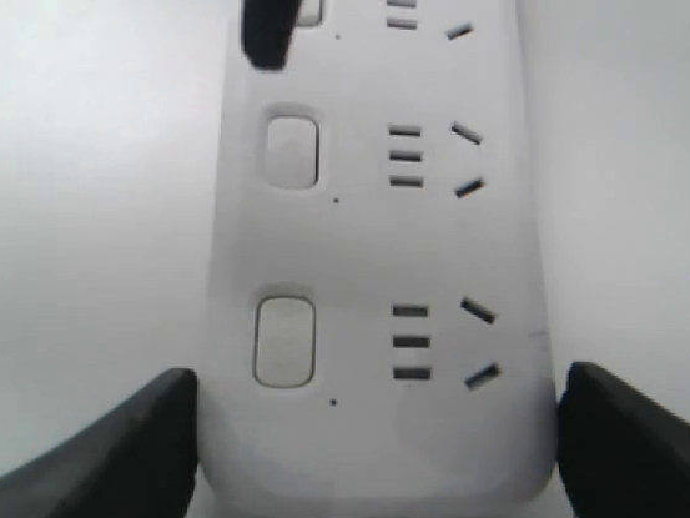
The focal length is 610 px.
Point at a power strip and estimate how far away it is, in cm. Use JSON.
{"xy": [378, 386], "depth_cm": 11.7}
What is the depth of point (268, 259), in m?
0.123
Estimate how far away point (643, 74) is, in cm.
19.1
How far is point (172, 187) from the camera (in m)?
0.156
